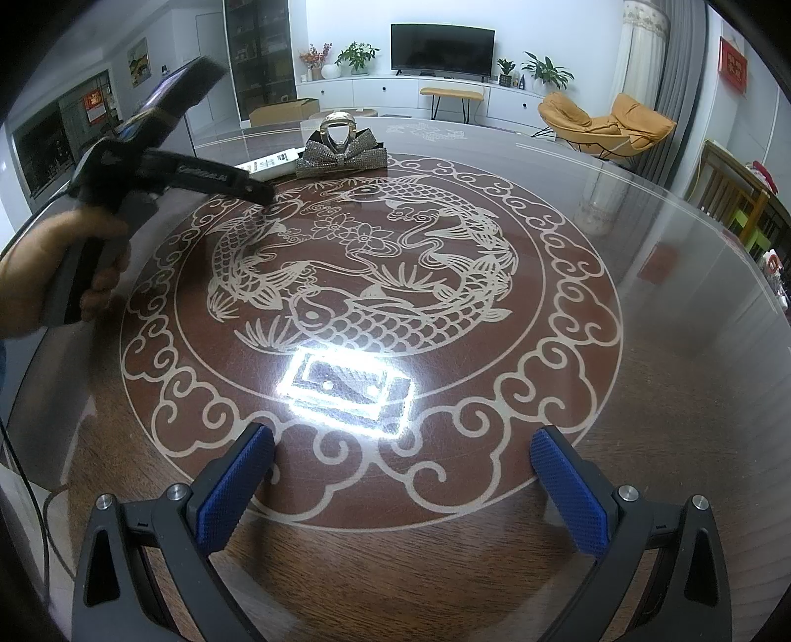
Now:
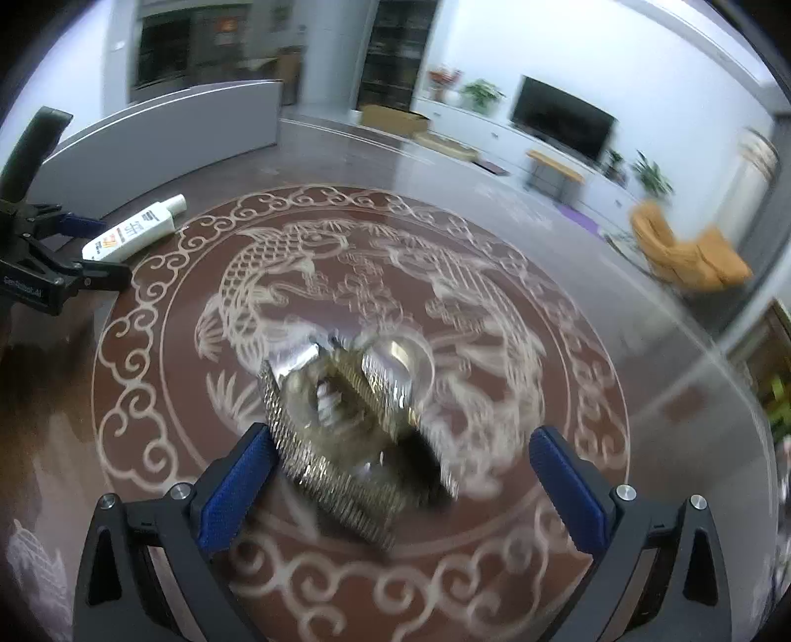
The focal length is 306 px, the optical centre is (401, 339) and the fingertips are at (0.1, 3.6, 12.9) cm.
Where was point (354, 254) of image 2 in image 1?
[311, 206]
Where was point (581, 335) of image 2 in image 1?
[523, 199]
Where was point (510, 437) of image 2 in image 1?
[499, 276]
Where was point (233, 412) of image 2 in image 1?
[269, 344]
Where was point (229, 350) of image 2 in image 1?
[245, 305]
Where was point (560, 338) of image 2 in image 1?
[505, 204]
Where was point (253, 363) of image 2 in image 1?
[270, 303]
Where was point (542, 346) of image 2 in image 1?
[492, 213]
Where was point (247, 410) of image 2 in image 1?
[282, 334]
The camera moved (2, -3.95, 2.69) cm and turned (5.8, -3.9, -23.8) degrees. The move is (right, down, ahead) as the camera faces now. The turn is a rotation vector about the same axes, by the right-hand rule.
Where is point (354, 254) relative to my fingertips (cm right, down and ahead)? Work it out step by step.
Same point in image 1: (311, 206)
Lens distortion: large, but it has little effect on this depth
With the camera's turn undone = (311, 206) rotated by (-5.8, 3.9, 23.8) degrees = (387, 223)
Shift in x = 387 − 354 = 33 px
Pixels from centre = 387 − 401 = -14 px
Depth = (focal length × move right − pixels from centre × move ahead) ÷ shift = (306 × 2 − (-14) × 2.69) ÷ 33 = (612 − (-37.66)) ÷ 33 = 649.66 ÷ 33 = 19.7 cm
Right of the camera ≈ -3.2 cm
Down from the camera ≈ -5.7 cm
Offset = (right, down, depth) − fingertips = (-3.2, -5.7, 19.7) − (0.1, 3.6, 12.9) = (-3.3, -9.3, 6.8) cm
Would closing now pinch that exact spot? no
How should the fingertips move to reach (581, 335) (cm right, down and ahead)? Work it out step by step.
Same point in image 1: (523, 199)
Lens distortion: too large to triangulate
Estimated depth ≈ 19.9 cm
Right of the camera ≈ 13.4 cm
Down from the camera ≈ -0.3 cm
Offset = (right, down, depth) − fingertips = (13.4, -0.3, 19.9) − (0.1, 3.6, 12.9) = (13.3, -3.9, 7.0) cm
Would closing now pinch that exact spot? no
